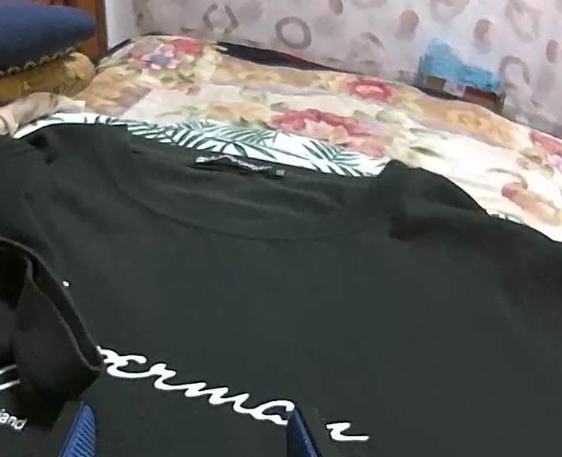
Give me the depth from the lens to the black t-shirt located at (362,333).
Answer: 0.210 m
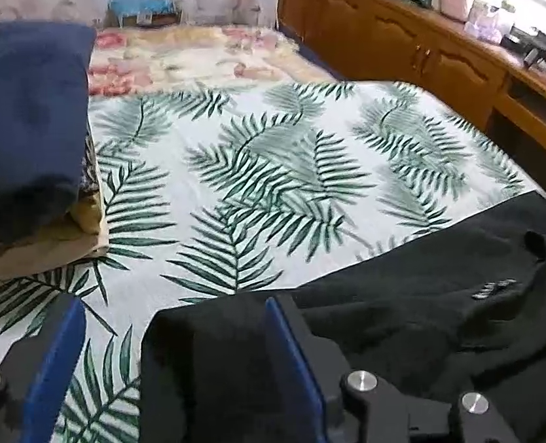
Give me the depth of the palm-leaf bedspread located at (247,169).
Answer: 0.353 m
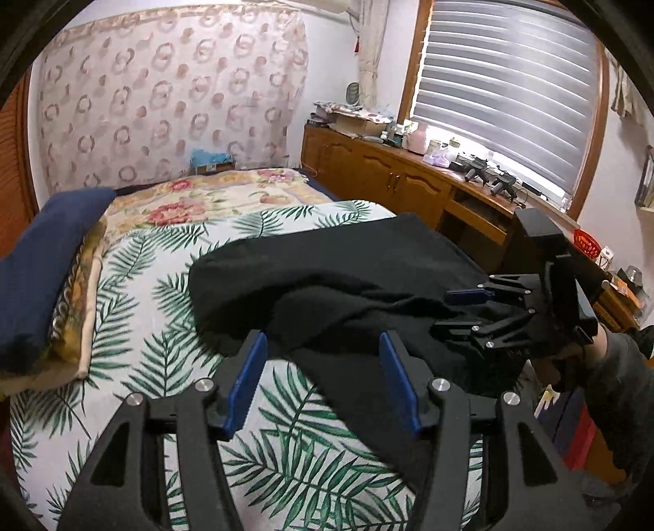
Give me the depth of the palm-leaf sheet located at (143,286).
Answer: 0.244 m
